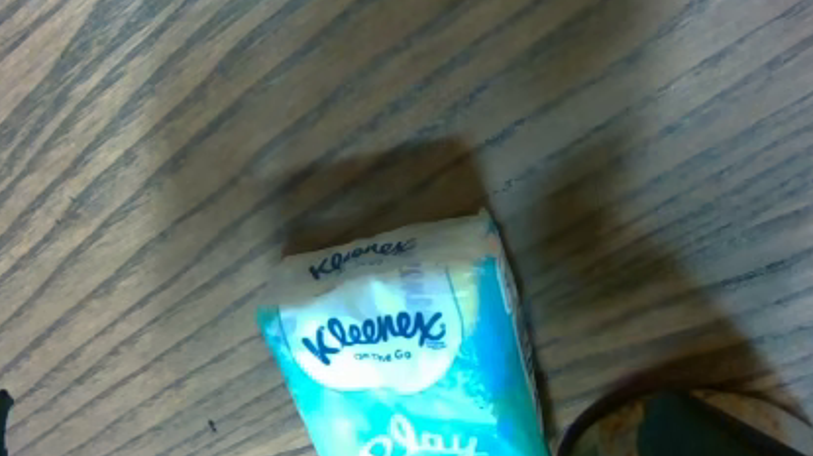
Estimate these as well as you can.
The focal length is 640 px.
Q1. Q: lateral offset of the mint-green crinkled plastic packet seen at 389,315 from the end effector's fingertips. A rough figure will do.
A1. right by 1 centimetre

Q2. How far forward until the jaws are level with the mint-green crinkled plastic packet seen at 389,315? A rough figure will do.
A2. 3 centimetres

